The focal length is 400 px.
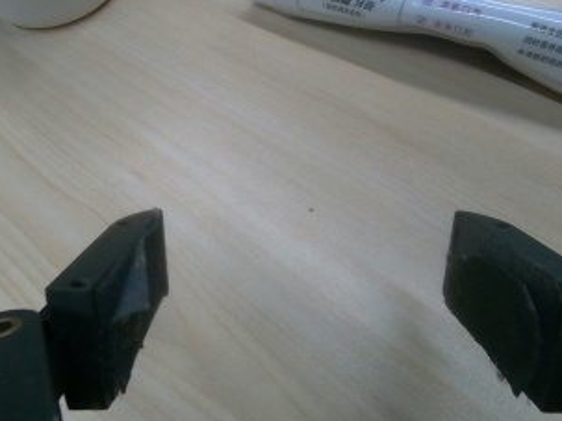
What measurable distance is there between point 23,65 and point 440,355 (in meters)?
0.215

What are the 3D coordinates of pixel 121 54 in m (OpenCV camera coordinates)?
(-0.075, -0.073, 0.186)

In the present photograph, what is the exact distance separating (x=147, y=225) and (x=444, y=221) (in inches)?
3.99

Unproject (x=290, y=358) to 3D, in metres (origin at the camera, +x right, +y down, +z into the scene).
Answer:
(0.003, 0.045, 0.124)

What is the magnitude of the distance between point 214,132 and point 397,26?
0.084m

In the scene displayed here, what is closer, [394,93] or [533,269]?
[533,269]

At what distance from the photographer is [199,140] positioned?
0.530 ft

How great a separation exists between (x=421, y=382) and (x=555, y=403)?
0.053 meters

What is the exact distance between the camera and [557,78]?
0.479 feet

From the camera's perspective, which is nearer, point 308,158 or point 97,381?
point 97,381

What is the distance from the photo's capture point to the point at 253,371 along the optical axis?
0.123 meters

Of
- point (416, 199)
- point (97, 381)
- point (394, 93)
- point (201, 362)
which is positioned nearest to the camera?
point (97, 381)

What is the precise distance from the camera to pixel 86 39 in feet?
0.628

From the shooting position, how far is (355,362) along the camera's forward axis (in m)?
0.122

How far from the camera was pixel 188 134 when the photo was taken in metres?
0.163

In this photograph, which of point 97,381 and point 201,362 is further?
point 201,362

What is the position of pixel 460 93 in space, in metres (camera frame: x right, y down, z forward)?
(0.072, -0.047, 0.164)

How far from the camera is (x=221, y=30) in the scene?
18.8cm

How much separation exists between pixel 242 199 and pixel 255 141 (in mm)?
26

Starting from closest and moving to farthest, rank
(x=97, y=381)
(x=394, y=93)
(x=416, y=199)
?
(x=97, y=381) < (x=416, y=199) < (x=394, y=93)

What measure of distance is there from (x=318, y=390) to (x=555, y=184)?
4.29 inches

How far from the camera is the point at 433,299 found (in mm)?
129

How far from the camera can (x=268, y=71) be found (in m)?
0.175
